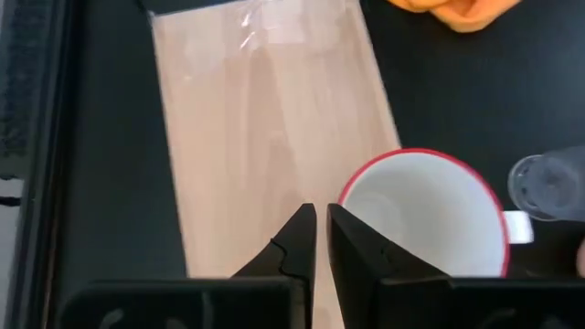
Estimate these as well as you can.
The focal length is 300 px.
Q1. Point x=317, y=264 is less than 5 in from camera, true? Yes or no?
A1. No

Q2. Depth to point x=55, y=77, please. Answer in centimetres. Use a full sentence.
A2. The range from the camera to point x=55, y=77 is 30.0 cm.

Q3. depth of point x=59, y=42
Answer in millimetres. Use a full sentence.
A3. Point x=59, y=42 sits 306 mm from the camera.

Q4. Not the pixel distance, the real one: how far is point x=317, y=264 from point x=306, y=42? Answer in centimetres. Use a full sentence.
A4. Point x=317, y=264 and point x=306, y=42 are 19.6 cm apart.

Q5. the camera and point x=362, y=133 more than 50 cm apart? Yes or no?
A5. No

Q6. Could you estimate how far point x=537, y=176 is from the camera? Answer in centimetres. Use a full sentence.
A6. The camera is separated from point x=537, y=176 by 26.9 cm.

